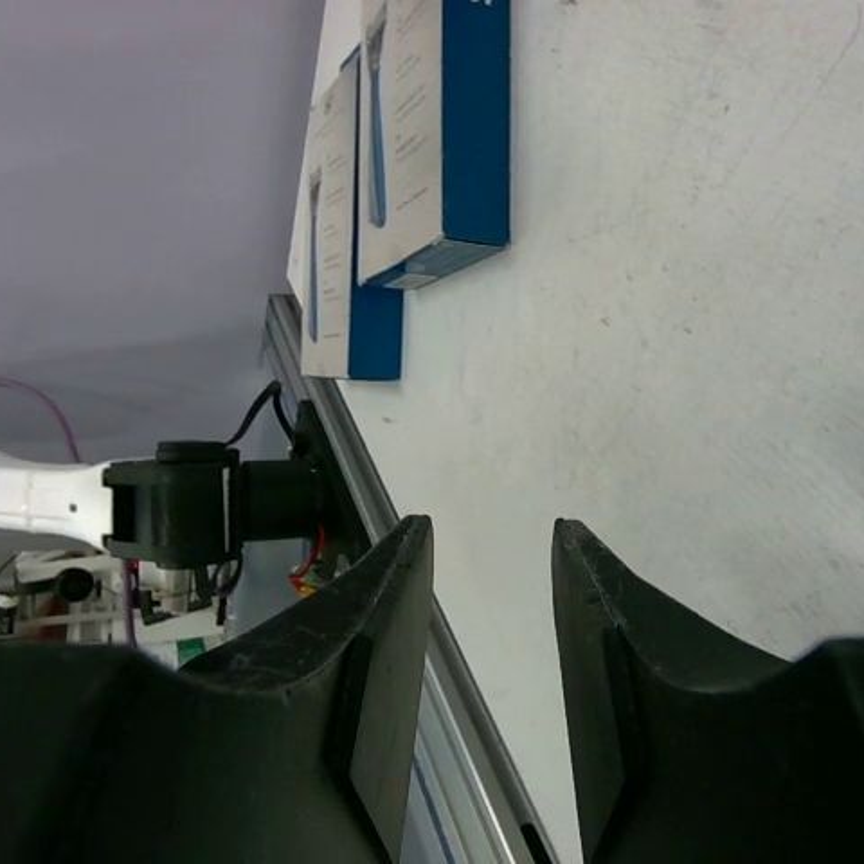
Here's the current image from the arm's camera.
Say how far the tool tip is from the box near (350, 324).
289 mm
